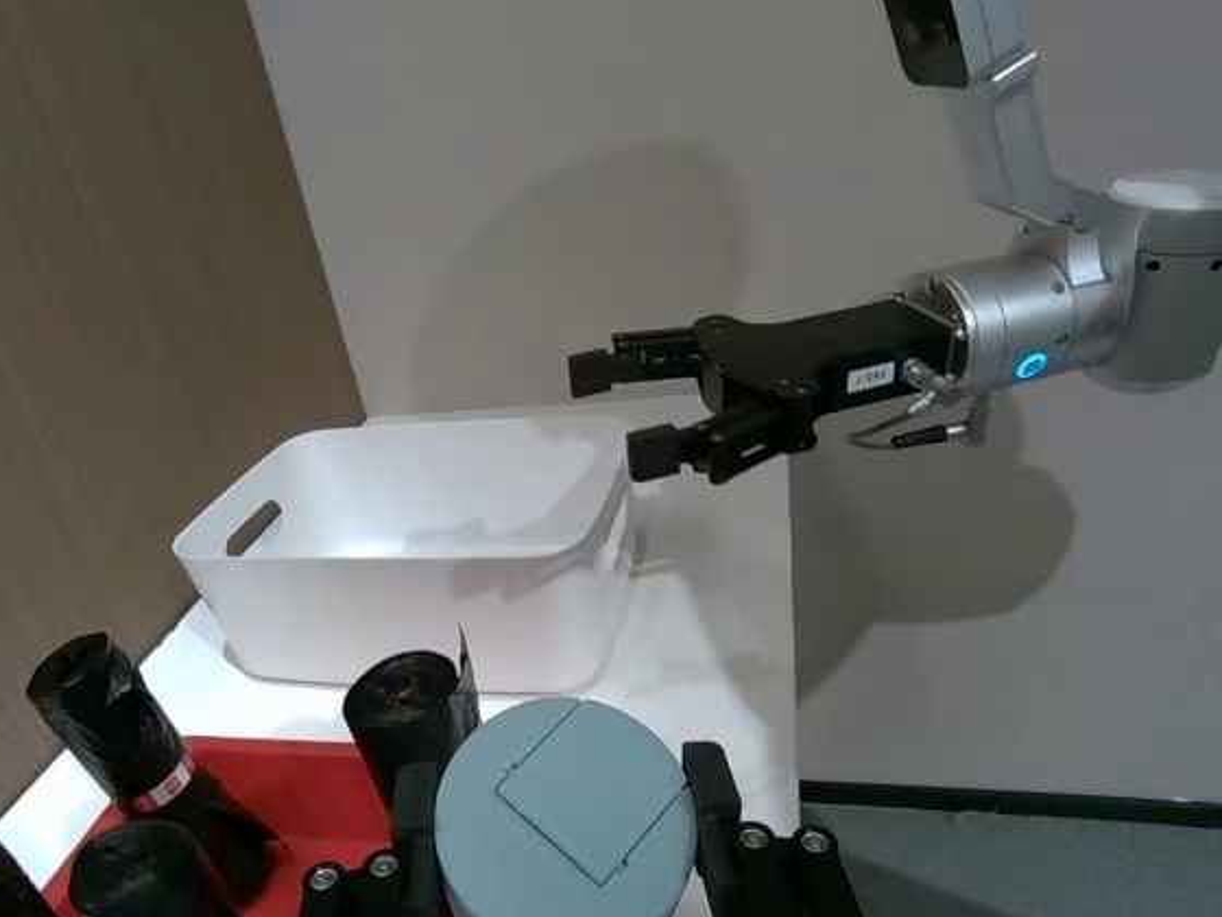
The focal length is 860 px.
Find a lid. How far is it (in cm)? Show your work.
Location: (557, 835)
Edge pixels: (437, 842), (694, 821)
Span in pixels = sqrt((694 - 437)^2 + (842 - 821)^2) = 258 px
Physical span: about 4.9 cm
Distance = focal length * physical span / span in pixels = 860 * 4.9 / 258 = 16.3 cm
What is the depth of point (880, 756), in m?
1.20
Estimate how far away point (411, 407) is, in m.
1.05
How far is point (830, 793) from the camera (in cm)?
127.0
